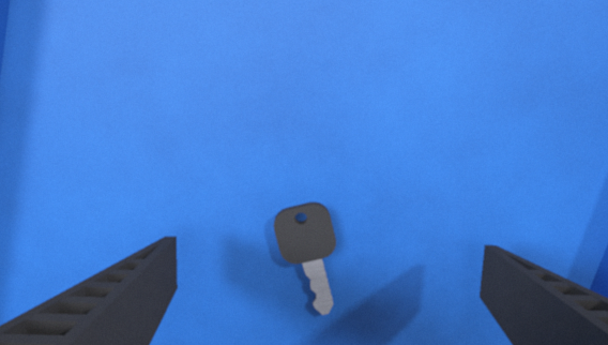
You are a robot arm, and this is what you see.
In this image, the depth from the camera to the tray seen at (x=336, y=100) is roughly 14 centimeters.
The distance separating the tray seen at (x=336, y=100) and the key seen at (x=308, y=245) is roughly 5 centimeters.
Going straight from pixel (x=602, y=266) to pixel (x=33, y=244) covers 19 centimeters.
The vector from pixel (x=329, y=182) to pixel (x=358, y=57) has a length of 4 centimeters.
